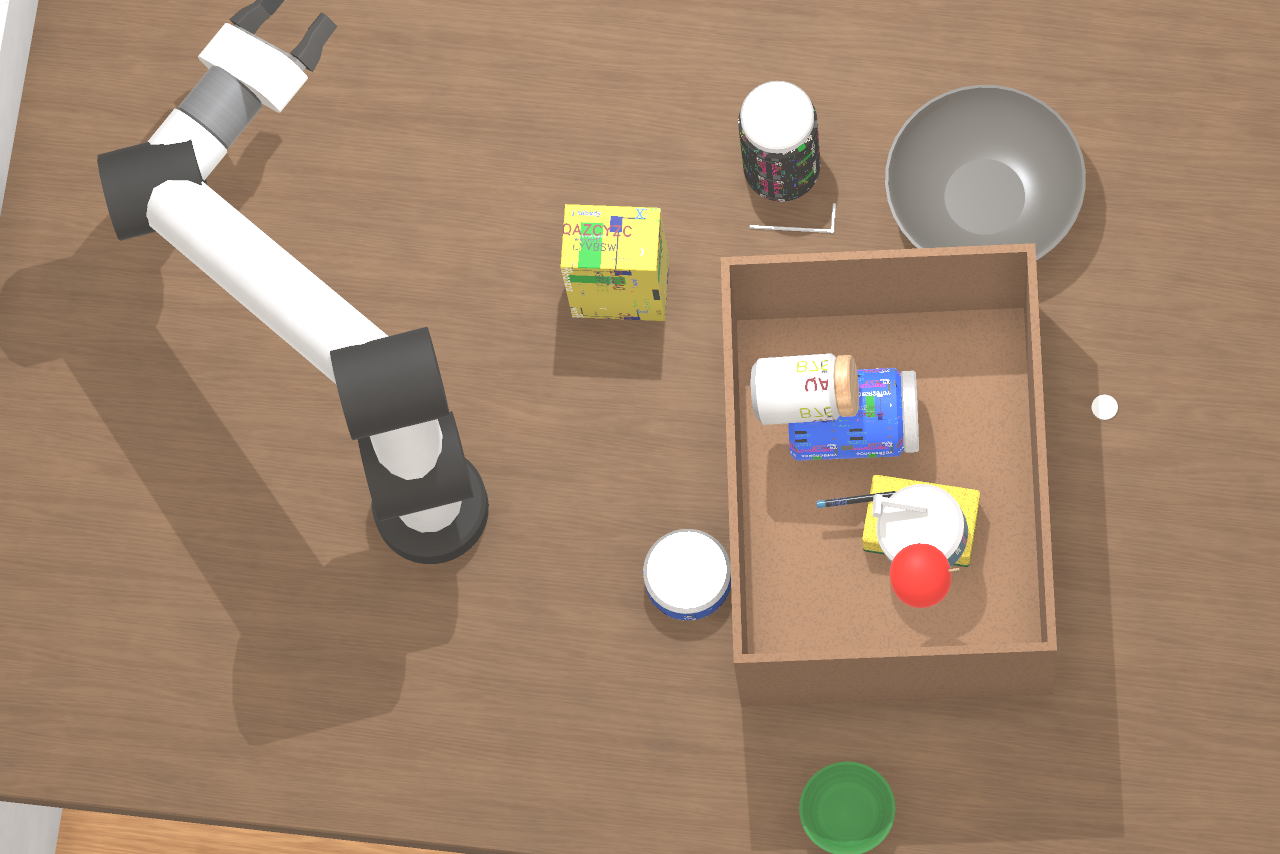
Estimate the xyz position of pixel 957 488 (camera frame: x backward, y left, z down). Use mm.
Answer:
(-4476, -307, 59)

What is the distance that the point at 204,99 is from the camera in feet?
14.620

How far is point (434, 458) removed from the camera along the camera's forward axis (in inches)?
171.45

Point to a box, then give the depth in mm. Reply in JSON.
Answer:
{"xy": [615, 262], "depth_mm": 4448}

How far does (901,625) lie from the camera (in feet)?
14.698

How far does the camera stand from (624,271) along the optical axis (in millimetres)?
4451

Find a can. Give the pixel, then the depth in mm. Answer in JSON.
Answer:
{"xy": [687, 574], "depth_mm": 4475}

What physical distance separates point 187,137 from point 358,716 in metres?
0.583

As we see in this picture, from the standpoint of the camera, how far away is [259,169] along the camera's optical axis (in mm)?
4664

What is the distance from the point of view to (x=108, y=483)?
457.5 centimetres

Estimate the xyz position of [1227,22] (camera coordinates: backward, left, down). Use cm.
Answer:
(-464.6, -58.9, -40.6)

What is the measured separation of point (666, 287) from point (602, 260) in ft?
0.496

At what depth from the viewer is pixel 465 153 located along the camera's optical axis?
465.5cm

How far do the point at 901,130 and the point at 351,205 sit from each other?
0.557m

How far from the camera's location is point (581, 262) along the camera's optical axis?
4450 millimetres

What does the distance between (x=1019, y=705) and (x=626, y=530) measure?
42.0 cm
